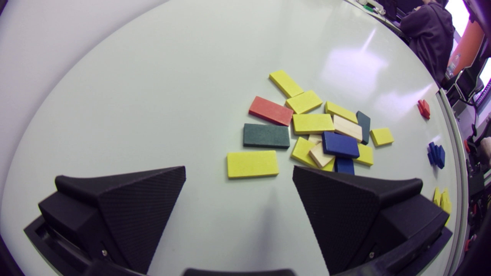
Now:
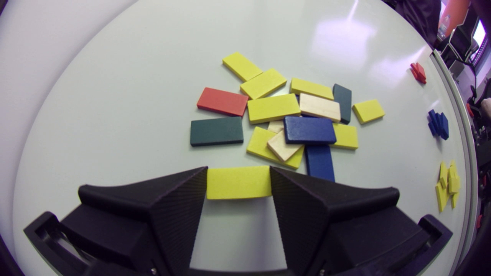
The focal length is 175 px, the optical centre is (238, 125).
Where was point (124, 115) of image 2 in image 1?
[170, 106]
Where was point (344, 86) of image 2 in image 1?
[365, 114]
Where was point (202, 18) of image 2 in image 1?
[246, 31]
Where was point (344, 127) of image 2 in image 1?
[363, 146]
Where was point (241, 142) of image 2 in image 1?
[286, 148]
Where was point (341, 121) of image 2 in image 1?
[362, 141]
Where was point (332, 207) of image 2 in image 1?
on the gripper
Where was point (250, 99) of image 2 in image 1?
[294, 113]
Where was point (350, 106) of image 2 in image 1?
[369, 130]
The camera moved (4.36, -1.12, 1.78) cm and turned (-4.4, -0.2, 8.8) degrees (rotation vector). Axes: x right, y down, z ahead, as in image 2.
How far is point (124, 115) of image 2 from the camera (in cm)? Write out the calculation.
Match in image 1: (170, 106)
Lens distortion: too large to triangulate
Estimated depth ≈ 15.2 cm
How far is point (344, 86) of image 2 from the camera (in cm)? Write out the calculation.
Match in image 1: (365, 114)
Lens distortion: too large to triangulate
Estimated depth ≈ 16.2 cm
